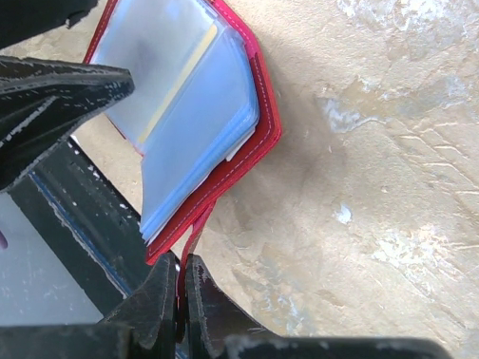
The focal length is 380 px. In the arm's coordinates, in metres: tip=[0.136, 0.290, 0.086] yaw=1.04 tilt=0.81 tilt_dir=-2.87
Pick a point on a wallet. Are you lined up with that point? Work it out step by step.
Wallet: at (207, 26)
Spot straight below the gripper: (266, 212)
Offset right in the image ≈ -0.029 m
Offset up in the image ≈ 0.093 m
Image right, in the arm's axes = (cos(yaw), sin(yaw)) = (cos(1.04), sin(1.04)) = (0.506, 0.862)
Image up, in the arm's axes = (-sin(yaw), cos(yaw)) = (-0.862, 0.506)
Move = offset right × image right + offset up × image up = -0.029 × (0.506, 0.862) + 0.093 × (-0.862, 0.506) = (-0.095, 0.022) m
Target = tip + move = (0.136, 0.290) + (-0.095, 0.022) = (0.041, 0.312) m
Length of the move = √((-0.095)² + 0.022²) = 0.098 m
Lined up (within 0.02 m)? 0.098 ≥ 0.02, so no
